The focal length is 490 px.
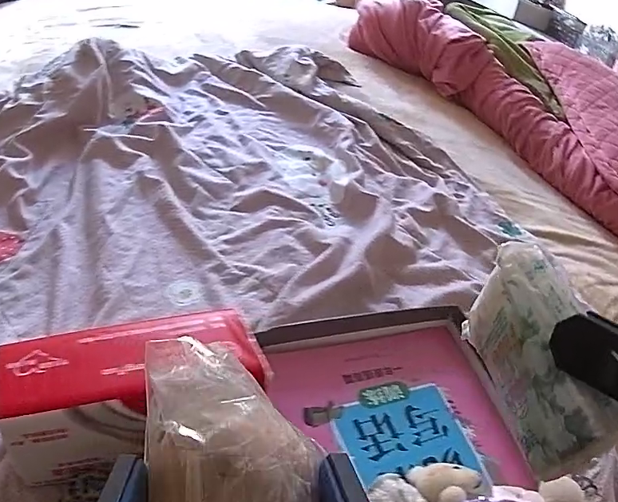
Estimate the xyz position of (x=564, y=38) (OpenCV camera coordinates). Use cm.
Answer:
(149.1, -127.6, 237.8)

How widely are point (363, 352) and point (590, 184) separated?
661 mm

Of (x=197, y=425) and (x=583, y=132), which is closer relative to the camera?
(x=197, y=425)

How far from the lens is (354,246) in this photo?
0.541 metres

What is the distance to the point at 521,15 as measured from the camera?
235.3 cm

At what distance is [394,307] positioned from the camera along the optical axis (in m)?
0.494

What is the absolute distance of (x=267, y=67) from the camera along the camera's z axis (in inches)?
34.32

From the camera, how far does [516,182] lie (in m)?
0.851

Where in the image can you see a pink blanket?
[600,151]

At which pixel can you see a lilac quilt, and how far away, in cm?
[112, 183], 54.1 cm

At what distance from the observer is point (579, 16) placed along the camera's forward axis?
2.350 m

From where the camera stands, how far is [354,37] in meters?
1.245

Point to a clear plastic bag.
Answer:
(224, 462)

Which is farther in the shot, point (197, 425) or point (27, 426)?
point (27, 426)

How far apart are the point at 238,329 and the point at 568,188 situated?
0.786m

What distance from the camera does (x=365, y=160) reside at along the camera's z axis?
701 mm

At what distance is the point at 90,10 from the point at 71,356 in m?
1.331

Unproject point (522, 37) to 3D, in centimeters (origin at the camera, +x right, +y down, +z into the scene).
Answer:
(63.8, -64.8, 125.5)

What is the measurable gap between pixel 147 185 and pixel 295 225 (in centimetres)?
18.0

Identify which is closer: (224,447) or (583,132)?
(224,447)

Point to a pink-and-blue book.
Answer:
(408,414)
